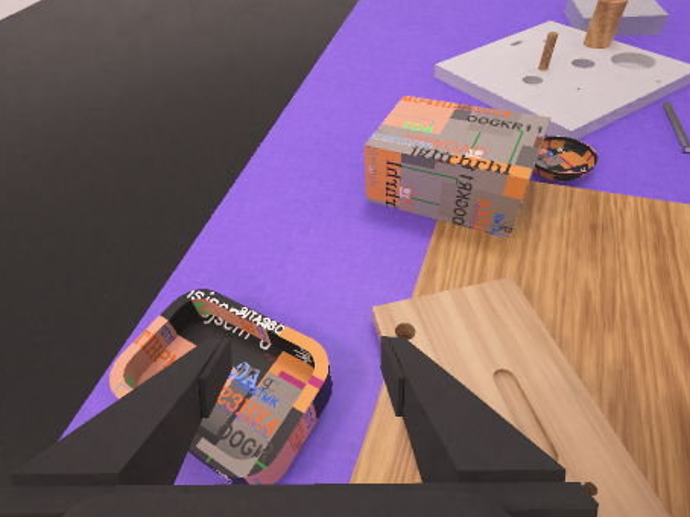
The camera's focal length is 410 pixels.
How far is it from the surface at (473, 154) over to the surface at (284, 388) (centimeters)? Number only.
21
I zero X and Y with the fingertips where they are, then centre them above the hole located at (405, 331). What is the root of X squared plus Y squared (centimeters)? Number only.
8
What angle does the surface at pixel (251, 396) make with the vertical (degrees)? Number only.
90
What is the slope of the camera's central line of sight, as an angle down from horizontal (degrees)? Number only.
48
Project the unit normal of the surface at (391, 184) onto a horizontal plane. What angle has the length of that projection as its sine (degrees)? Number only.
90
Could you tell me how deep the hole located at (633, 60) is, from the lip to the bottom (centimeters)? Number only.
1
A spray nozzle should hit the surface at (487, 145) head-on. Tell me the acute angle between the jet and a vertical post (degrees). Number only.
0
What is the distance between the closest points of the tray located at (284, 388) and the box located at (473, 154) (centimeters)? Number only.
15
